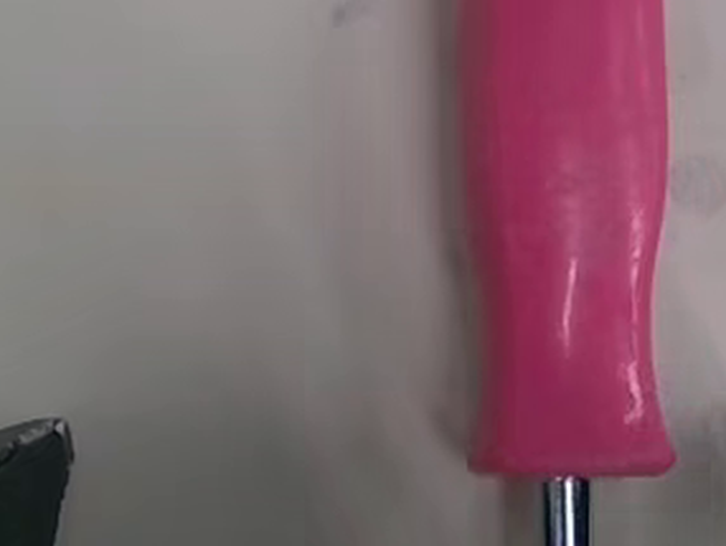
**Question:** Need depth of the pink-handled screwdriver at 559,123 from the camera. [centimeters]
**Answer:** Maybe 9.6 cm.

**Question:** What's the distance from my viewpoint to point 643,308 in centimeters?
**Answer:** 9.7 cm from the camera.

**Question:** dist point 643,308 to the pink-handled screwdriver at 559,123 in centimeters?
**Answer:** Approximately 1.9 cm.

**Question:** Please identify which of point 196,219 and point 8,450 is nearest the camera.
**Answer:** Point 8,450, I think.

